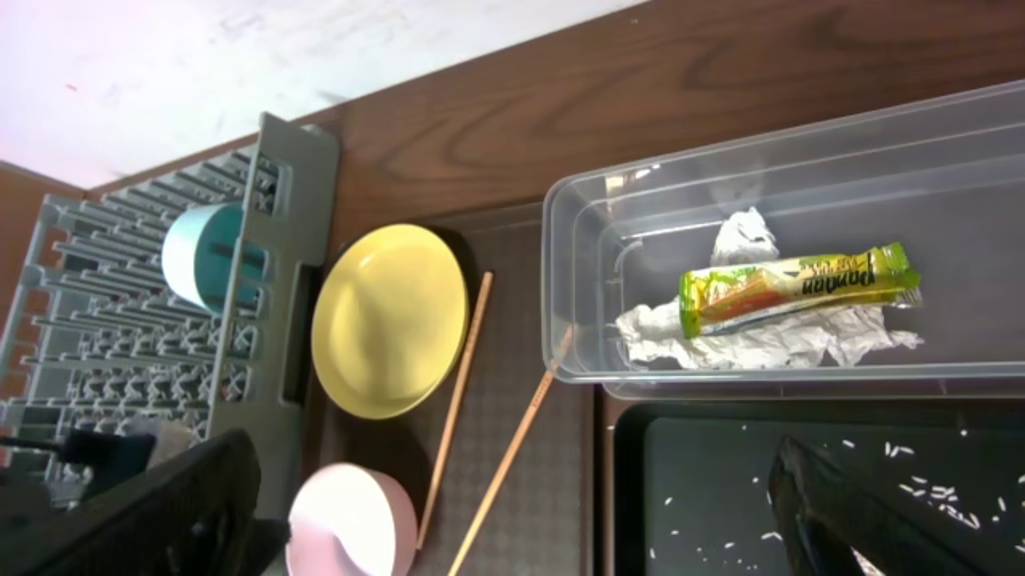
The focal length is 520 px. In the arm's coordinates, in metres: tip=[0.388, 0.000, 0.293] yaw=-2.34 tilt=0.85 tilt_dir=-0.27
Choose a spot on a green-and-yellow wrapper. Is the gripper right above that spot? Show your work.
Green-and-yellow wrapper: pixel (731, 295)
Where the gripper would land: (723, 454)
Offset right in the image ≈ 0.019 m
Offset up in the image ≈ 0.098 m
Image right, in the arm's axes = (cos(yaw), sin(yaw)) = (cos(-2.34), sin(-2.34)) = (-0.696, -0.718)
Image up, in the arm's axes = (-sin(yaw), cos(yaw)) = (0.718, -0.696)
Move = offset right × image right + offset up × image up = 0.019 × (-0.696, -0.718) + 0.098 × (0.718, -0.696) = (0.057, -0.082) m
Goal = tip + move = (0.388, 0.000) + (0.057, -0.082) = (0.445, -0.082) m
Length of the move = √(0.057² + (-0.082)²) = 0.100 m
Lined up (within 0.02 m)? 0.100 ≥ 0.02, so no
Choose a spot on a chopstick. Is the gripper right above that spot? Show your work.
Chopstick: pixel (486, 282)
Where the gripper would land: (723, 454)
Offset right in the image ≈ -0.182 m
Offset up in the image ≈ 0.144 m
Image right, in the arm's axes = (cos(yaw), sin(yaw)) = (cos(-2.34), sin(-2.34)) = (-0.696, -0.718)
Image up, in the arm's axes = (-sin(yaw), cos(yaw)) = (0.718, -0.696)
Move = offset right × image right + offset up × image up = -0.182 × (-0.696, -0.718) + 0.144 × (0.718, -0.696) = (0.230, 0.030) m
Goal = tip + move = (0.388, 0.000) + (0.230, 0.030) = (0.618, 0.030) m
Length of the move = √(0.230² + 0.030²) = 0.232 m
Lined up (within 0.02 m)? 0.232 ≥ 0.02, so no
